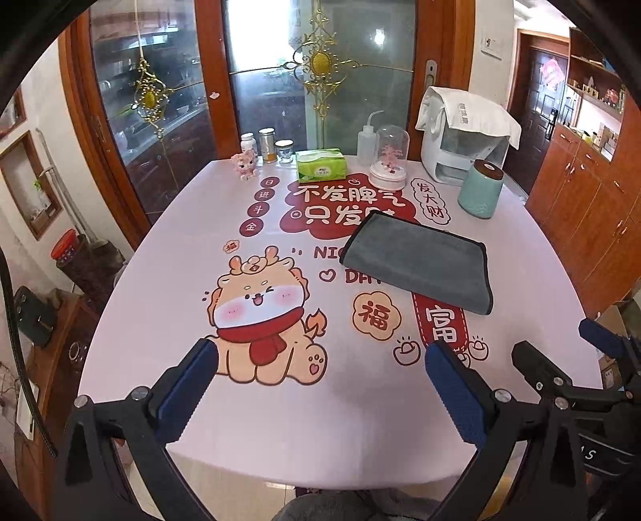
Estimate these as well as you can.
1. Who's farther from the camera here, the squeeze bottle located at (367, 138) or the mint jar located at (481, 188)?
The squeeze bottle.
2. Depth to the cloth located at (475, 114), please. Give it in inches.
18.5 inches.
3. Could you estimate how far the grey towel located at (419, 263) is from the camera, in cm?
44.6 centimeters.
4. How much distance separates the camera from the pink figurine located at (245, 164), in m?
0.666 meters.
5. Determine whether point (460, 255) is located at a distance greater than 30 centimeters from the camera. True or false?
True.
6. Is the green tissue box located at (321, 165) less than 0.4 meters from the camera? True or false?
False.
